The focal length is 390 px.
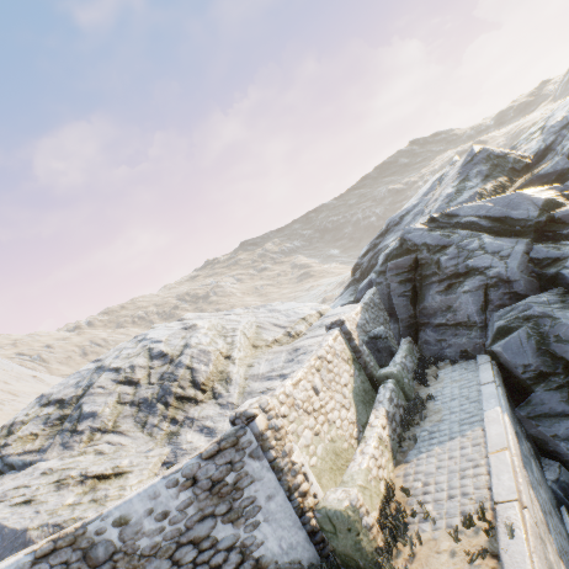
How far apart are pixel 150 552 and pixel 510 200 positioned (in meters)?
14.8

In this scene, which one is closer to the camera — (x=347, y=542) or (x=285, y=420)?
(x=347, y=542)

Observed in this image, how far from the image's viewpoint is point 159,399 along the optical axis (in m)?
13.9

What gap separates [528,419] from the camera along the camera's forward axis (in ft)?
34.8

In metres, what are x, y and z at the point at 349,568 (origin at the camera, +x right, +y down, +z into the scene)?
(1.09, 4.87, 6.68)

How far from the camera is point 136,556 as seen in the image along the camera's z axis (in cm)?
667

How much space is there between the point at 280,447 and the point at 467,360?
8.34m

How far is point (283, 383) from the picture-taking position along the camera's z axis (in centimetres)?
880

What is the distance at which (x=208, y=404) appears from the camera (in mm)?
13388

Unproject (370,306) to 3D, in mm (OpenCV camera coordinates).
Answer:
(3469, 922, 16273)

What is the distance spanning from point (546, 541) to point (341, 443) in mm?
4087

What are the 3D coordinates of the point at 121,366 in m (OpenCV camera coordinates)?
(-7.16, 3.61, 16.87)

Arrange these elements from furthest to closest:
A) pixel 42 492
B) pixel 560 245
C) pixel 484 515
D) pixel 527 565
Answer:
1. pixel 560 245
2. pixel 42 492
3. pixel 484 515
4. pixel 527 565

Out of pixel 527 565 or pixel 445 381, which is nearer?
pixel 527 565

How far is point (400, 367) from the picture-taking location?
1286 cm

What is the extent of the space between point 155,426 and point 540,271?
13.0 m

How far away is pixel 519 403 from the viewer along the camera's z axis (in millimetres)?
11467

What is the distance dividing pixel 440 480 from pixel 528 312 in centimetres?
578

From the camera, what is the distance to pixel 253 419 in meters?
7.10

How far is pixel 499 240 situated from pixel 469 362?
4058mm

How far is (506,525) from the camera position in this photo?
18.9 ft

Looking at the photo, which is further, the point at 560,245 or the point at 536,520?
the point at 560,245

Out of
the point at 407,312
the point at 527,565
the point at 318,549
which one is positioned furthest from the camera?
the point at 407,312
